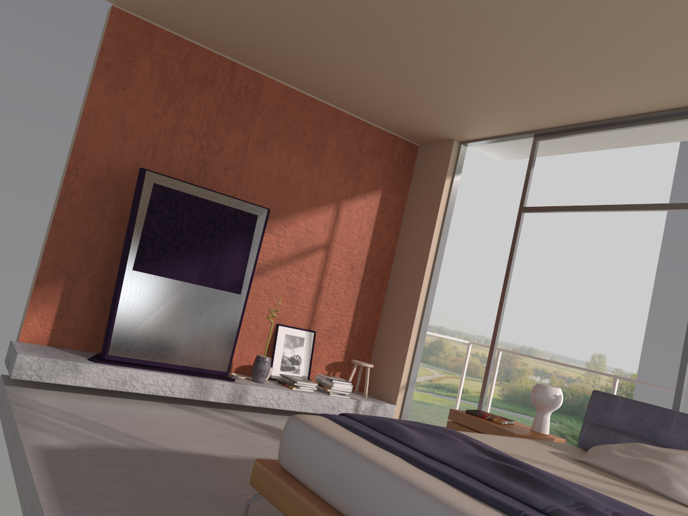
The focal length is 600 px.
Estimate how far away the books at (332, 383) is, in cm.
596.8
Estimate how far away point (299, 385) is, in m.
5.747
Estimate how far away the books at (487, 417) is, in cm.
440.2
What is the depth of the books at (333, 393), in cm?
595.9
